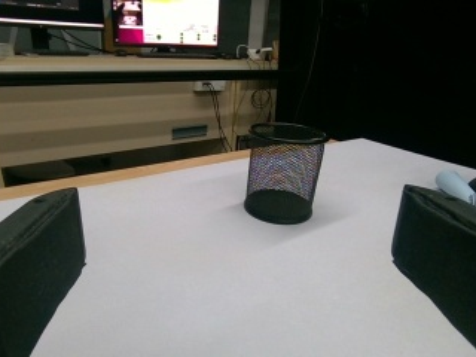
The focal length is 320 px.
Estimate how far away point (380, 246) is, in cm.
33.0
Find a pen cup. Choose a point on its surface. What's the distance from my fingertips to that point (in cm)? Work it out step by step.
Where the fingertips would meet: pixel (231, 199), depth ≈ 11.4 cm
Pen cup: pixel (284, 173), depth ≈ 34.8 cm
Ahead = object depth - fingertip depth = 34.8 - 11.4 = 23.4 cm
Right of the fingertips ≈ 7.7 cm
Down from the fingertips ≈ -1.3 cm
Straight-line distance = √(ahead² + right² + down²) = √(23.4² + 7.7² + (-1.3)²) = 24.7 cm
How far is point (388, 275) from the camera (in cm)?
28.7
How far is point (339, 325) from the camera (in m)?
0.233
